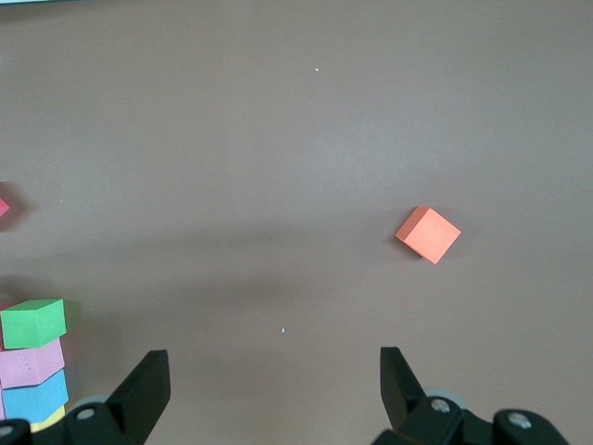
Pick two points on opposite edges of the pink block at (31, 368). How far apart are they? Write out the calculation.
Actual span ≈ 6.1 cm
Edge pixels: (26, 348), (35, 385)
Span in the image = √((35 − 26)² + (385 − 348)²) = 38 px
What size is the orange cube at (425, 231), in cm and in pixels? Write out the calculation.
Actual span ≈ 7.4 cm
Edge pixels: (408, 218), (447, 248)
Span in the image = √((447 − 408)² + (248 − 218)²) = 49 px
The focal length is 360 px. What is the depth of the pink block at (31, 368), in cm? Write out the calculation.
Depth = focal length × actual span / span in the image = 360 × 6.1 / 38 = 57.8 cm
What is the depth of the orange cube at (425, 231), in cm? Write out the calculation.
Depth = focal length × actual span / span in the image = 360 × 7.4 / 49 = 54.4 cm
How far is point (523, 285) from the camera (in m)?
0.588
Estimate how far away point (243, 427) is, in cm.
62.6
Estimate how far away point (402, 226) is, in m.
0.582
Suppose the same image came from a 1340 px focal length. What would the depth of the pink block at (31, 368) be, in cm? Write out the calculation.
Depth = focal length × actual span / span in the image = 1340 × 6.1 / 38 = 215.1 cm
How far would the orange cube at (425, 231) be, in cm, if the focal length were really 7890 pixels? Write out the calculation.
Depth = focal length × actual span / span in the image = 7890 × 7.4 / 49 = 1191.6 cm
